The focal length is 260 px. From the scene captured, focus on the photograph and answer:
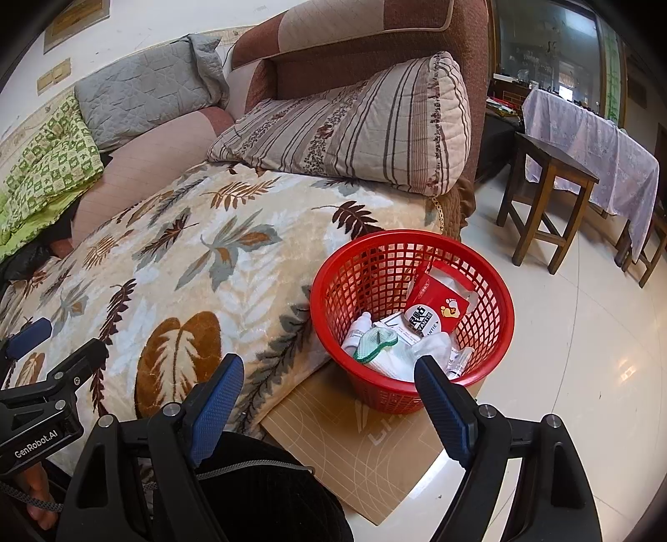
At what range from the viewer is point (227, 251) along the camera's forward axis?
33.4cm

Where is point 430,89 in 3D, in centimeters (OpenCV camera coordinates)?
(17.0, -33.3, 30.9)

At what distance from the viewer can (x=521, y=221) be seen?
2.696 feet

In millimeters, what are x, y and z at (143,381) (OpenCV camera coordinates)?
(-201, 101, 209)

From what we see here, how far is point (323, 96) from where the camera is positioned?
1.993 feet

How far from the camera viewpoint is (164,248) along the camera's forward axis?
1.233 feet

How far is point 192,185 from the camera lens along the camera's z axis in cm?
56.4

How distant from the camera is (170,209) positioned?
48.5 centimetres

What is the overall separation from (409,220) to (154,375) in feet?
1.313

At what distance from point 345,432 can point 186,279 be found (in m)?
0.299

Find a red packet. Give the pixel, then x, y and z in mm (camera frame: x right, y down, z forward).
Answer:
(437, 298), at (128, 13, 283)

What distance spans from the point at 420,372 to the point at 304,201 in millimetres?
357

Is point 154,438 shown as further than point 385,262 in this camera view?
No

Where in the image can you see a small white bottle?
(358, 329)

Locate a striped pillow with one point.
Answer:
[358, 129]

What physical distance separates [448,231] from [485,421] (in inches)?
18.05

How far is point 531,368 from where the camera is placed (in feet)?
1.830

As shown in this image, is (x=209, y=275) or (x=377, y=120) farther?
(x=377, y=120)

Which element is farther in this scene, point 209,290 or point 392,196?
point 392,196

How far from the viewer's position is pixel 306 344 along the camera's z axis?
0.300 meters

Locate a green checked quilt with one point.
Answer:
(46,167)
